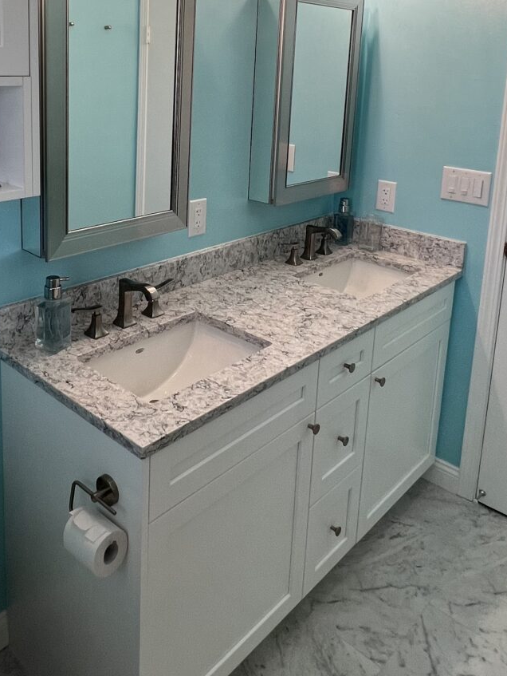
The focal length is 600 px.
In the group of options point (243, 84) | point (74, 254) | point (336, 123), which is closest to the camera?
point (74, 254)

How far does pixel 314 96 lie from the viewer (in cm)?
213

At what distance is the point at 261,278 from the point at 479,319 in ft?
2.80

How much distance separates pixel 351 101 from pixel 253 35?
0.57 meters

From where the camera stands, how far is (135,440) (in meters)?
1.23

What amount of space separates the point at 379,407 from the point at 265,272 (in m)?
0.57

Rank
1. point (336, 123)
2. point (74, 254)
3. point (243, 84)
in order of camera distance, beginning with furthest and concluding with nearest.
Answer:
point (336, 123) > point (243, 84) > point (74, 254)

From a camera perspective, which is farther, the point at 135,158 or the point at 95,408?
the point at 135,158

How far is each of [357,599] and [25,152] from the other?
68.4 inches

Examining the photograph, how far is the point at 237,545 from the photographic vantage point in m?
1.65

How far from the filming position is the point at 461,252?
2361 millimetres

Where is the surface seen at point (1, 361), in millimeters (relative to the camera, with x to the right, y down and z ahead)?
(-651, 46, 1541)

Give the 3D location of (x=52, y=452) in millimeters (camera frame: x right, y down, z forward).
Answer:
(-484, 244, 1486)

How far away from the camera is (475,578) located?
2366 mm

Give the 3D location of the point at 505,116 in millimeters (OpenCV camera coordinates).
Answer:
(875, -794, 2094)

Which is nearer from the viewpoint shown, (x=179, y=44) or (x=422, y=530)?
(x=179, y=44)

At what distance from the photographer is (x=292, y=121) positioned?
2.05 m

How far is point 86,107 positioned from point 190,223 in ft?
2.01

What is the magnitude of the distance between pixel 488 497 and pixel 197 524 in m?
1.55

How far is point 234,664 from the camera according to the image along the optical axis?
1.81m

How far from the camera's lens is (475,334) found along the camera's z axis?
2.44 meters

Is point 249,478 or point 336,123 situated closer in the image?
point 249,478

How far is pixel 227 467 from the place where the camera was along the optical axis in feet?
4.93
